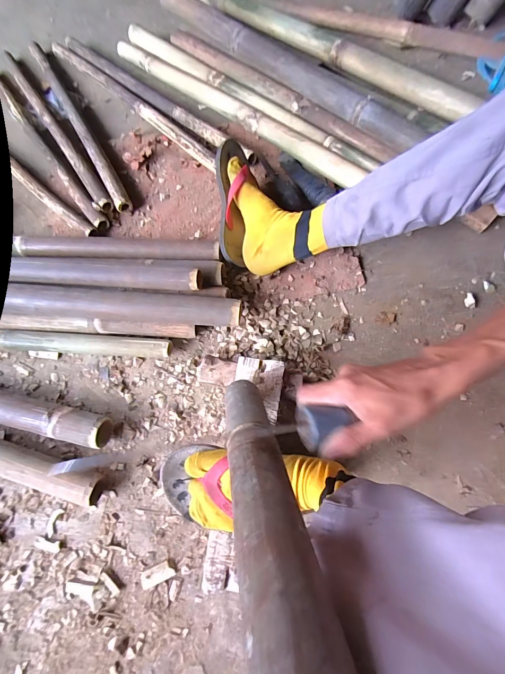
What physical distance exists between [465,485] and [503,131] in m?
0.45

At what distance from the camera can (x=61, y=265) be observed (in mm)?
521

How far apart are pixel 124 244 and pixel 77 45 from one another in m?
0.65

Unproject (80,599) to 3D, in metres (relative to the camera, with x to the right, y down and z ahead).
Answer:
(-0.233, 0.355, 0.437)

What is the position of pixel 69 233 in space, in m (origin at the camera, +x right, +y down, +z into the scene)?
(-0.359, -0.202, 0.633)

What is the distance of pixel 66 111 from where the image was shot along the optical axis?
2.403ft

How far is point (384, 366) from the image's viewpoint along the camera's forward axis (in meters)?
0.30

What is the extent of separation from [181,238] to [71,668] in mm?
656

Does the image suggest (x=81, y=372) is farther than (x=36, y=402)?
Yes

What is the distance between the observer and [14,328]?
54.4cm

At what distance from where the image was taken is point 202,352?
555 millimetres

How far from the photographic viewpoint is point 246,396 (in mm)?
387

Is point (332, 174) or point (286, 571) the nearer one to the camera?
point (286, 571)

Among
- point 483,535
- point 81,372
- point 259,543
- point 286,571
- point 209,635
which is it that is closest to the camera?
point 483,535

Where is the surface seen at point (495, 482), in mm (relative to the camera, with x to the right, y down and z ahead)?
(347, 208, 461)

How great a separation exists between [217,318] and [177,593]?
38.6cm

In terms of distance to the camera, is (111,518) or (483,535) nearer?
(483,535)

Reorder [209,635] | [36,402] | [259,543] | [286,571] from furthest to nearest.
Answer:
[36,402]
[209,635]
[259,543]
[286,571]

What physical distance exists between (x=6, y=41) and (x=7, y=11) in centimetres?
15.9

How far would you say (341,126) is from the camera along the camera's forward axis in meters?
0.63

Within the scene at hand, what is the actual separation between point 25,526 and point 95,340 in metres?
0.28

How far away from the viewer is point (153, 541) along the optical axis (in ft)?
1.51

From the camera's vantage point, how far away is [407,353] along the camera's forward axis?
0.53m
